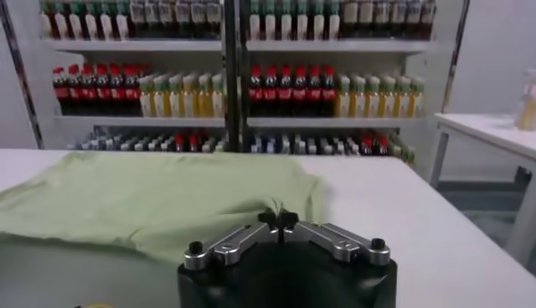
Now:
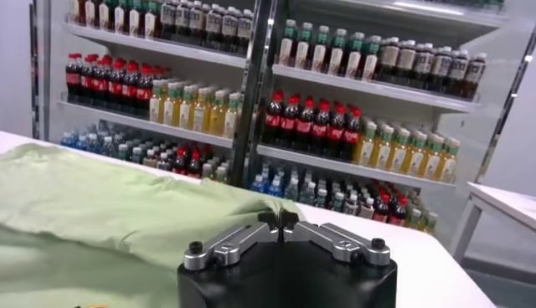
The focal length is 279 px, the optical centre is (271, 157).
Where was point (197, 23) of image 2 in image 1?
[167, 16]
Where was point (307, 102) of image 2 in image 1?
[284, 71]
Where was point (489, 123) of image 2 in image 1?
[446, 57]
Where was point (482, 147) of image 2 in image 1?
[443, 80]
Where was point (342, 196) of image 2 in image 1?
[331, 148]
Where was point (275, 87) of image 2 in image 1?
[251, 63]
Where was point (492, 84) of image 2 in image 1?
[444, 22]
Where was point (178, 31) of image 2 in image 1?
[151, 27]
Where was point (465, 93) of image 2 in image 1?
[422, 34]
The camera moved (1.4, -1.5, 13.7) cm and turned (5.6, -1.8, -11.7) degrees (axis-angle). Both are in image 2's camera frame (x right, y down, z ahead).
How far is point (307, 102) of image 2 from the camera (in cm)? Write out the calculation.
In image 1: (284, 71)
Lens distortion: small
Without the rotation = (284, 71) rotated by (-5.6, 1.8, 11.7) degrees = (306, 105)
Disparity in y = 105 - 102 = 3 px, too small to triangulate
Depth: about 123.6 cm
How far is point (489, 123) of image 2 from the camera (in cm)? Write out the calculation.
In image 1: (446, 57)
Lens distortion: small
Without the rotation = (446, 57) rotated by (-5.6, 1.8, 11.7) degrees = (468, 123)
Disparity in x = 468 - 489 = -21 px
Pixels from centre = 468 - 271 = 197 px
Depth = (focal length * move right - pixels from centre * move ahead) / disparity = (279 * 1.4 - 197 * 13.7) / (-21) = (390.6 - 2698.9) / (-21) = -2308.3 / (-21) = 109.9 cm
